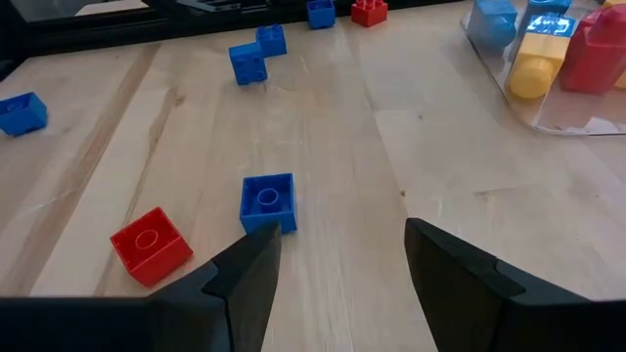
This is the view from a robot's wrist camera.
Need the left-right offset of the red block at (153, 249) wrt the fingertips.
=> 10.2 centimetres to the left
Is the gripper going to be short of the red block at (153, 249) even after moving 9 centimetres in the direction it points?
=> no
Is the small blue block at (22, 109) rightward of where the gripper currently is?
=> no
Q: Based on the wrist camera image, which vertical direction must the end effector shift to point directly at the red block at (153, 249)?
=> down
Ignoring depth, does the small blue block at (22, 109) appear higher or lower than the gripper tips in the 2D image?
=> higher
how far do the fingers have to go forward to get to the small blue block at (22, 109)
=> 19.8 centimetres
